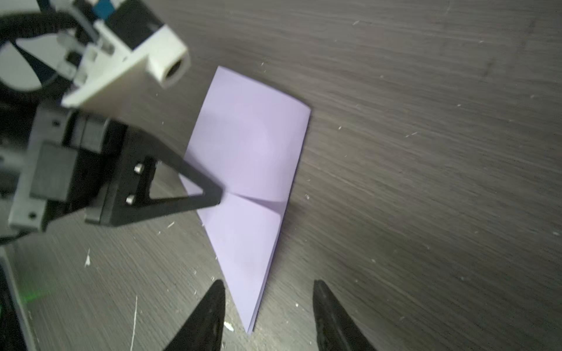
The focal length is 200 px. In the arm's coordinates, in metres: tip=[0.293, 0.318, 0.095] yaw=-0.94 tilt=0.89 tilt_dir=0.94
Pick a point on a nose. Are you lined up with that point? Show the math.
Nose: pixel (249, 328)
Going straight down, the gripper lands at: (300, 276)
Offset right in the image ≈ -0.044 m
Offset up in the image ≈ -0.038 m
Image right, in the arm's axes = (cos(yaw), sin(yaw)) = (cos(-0.94), sin(-0.94)) = (0.590, -0.808)
Image up, in the arm's axes = (-sin(yaw), cos(yaw)) = (0.808, 0.590)
Move = offset right * image right + offset up * image up = -0.044 * (0.590, -0.808) + (-0.038) * (0.808, 0.590) = (-0.057, 0.013) m
Target = tip + move = (0.293, 0.318) + (-0.057, 0.013) = (0.236, 0.331) m
Distance to move = sqrt((-0.057)^2 + 0.013^2) = 0.058 m
Lined up (within 0.02 m)? 0.058 >= 0.02, so no
